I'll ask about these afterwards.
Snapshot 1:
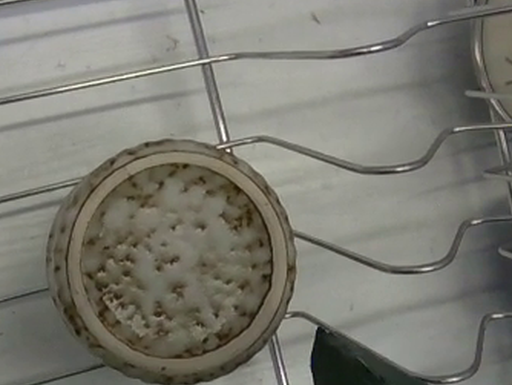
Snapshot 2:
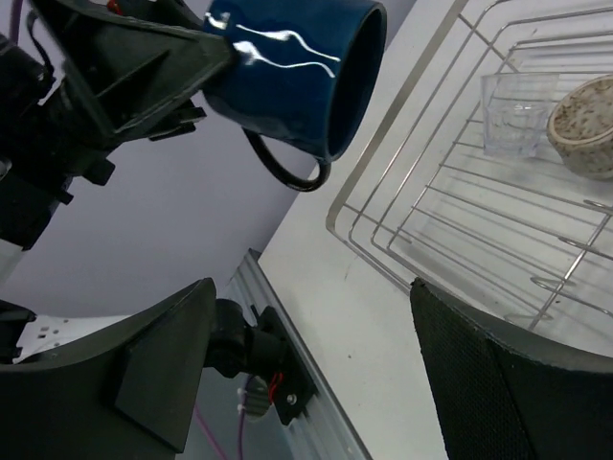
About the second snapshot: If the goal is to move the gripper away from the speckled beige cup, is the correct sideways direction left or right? left
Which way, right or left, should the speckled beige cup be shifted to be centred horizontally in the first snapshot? right
